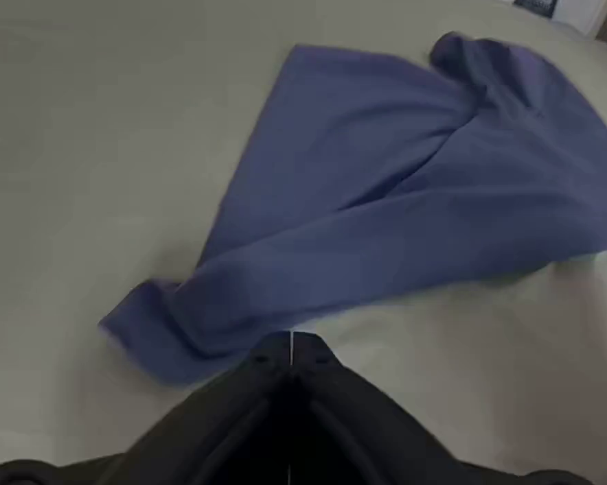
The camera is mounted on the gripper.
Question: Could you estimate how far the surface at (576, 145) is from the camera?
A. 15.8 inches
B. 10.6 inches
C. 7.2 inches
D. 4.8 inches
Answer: A. 15.8 inches

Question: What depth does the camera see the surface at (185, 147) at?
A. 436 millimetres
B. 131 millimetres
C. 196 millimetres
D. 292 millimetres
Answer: D. 292 millimetres

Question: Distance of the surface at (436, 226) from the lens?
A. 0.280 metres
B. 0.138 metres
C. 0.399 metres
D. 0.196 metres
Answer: A. 0.280 metres

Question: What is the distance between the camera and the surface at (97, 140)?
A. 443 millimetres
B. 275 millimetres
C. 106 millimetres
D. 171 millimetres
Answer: B. 275 millimetres

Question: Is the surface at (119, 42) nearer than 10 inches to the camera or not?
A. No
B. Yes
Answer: A. No

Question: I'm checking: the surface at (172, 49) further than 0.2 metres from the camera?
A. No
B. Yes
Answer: B. Yes

